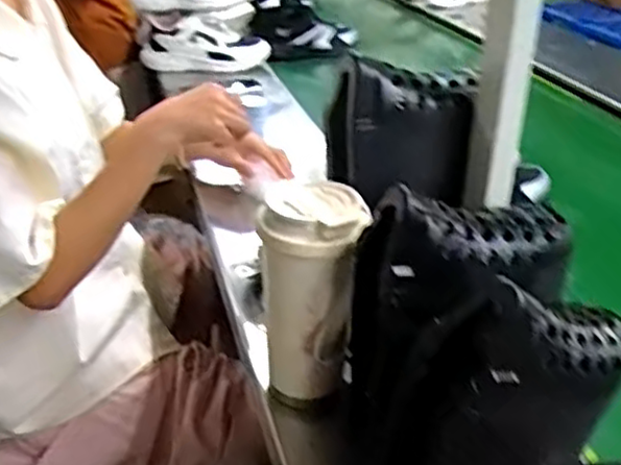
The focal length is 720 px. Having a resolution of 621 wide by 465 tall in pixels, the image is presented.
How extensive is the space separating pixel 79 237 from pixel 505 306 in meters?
0.463

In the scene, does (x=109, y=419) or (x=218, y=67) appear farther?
(x=218, y=67)

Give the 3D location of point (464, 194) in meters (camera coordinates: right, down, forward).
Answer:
(0.127, -0.032, 0.602)

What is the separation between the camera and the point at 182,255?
47.11 inches

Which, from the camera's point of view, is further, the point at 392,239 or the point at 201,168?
the point at 201,168

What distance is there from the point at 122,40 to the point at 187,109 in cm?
138.5

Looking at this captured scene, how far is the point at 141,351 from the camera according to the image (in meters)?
0.947

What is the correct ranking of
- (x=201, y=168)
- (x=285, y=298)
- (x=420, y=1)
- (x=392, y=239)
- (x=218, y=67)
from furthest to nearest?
(x=420, y=1), (x=218, y=67), (x=201, y=168), (x=285, y=298), (x=392, y=239)

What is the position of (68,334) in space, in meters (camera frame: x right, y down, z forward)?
(-0.284, 0.119, 0.841)

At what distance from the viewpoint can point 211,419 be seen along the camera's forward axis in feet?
3.015

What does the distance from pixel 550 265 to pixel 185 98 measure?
434 millimetres

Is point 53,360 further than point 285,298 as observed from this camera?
Yes

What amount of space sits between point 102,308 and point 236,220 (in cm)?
24.8

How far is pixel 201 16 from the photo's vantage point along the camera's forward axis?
1522 millimetres

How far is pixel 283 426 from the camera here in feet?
2.117

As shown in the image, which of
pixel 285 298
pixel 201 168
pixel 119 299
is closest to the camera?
pixel 285 298

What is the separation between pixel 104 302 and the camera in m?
0.935

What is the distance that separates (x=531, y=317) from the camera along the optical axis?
0.412m

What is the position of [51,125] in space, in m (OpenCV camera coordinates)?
(-0.327, -0.135, 0.902)

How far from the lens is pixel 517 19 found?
507 mm

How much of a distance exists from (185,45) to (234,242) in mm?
568

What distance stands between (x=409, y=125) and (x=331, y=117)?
6.7cm

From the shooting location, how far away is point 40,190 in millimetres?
766
